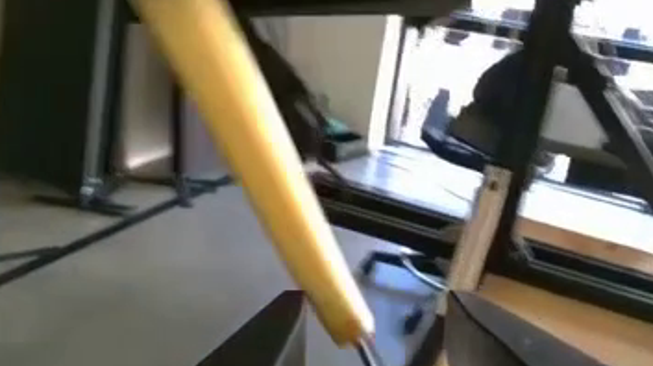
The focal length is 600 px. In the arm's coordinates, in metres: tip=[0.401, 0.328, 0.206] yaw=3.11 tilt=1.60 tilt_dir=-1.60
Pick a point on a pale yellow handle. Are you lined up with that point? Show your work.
Pale yellow handle: at (252, 154)
Where the gripper would land, going straight down: (386, 310)
Gap right in the picture ≈ -0.026 m
Gap up in the picture ≈ 0.002 m
Picture right, in the arm's axes = (cos(yaw), sin(yaw)) = (cos(3.11), sin(3.11)) = (-1.000, 0.032)
Picture up, in the arm's axes = (-sin(yaw), cos(yaw)) = (-0.032, -1.000)
Move = gap right × picture right + gap up × picture up = -0.026 × (-1.000, 0.032) + 0.002 × (-0.032, -1.000) = (0.026, -0.003) m
Target = tip + move = (0.401, 0.328) + (0.026, -0.003) = (0.427, 0.325) m
Distance to move = √(0.026² + (-0.003)²) = 0.026 m
Lined up (within 0.02 m)? 0.026 ≥ 0.02, so no
